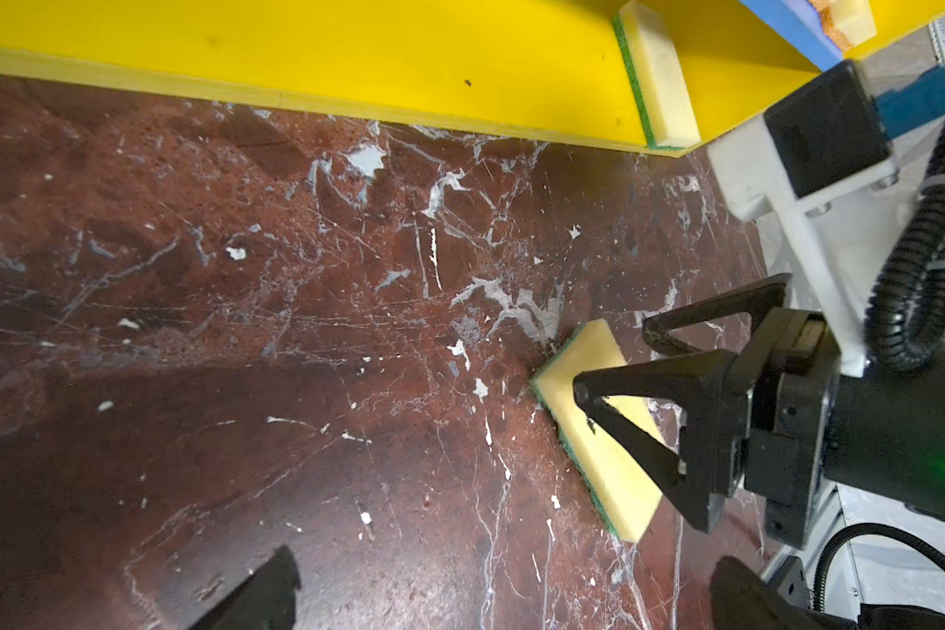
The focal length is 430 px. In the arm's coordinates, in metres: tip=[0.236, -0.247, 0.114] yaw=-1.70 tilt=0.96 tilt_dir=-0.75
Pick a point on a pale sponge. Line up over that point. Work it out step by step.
Pale sponge: pixel (649, 53)
Where the gripper would land: (328, 533)
Error right in the picture ~ 0.224 m
Error up in the picture ~ 0.346 m
Picture right, in the arm's axes = (cos(yaw), sin(yaw)) = (cos(-1.70), sin(-1.70)) = (-0.129, -0.992)
Picture up, in the arm's axes = (-sin(yaw), cos(yaw)) = (0.992, -0.129)
Move = error right * picture right + error up * picture up = 0.224 * (-0.129, -0.992) + 0.346 * (0.992, -0.129) = (0.314, -0.267) m
New position = tip + move = (0.236, -0.247) + (0.314, -0.267) = (0.550, -0.514) m
Distance to move = sqrt(0.314**2 + (-0.267)**2) = 0.412 m
Lined up to begin with (within 0.02 m)? 0.412 >= 0.02, so no
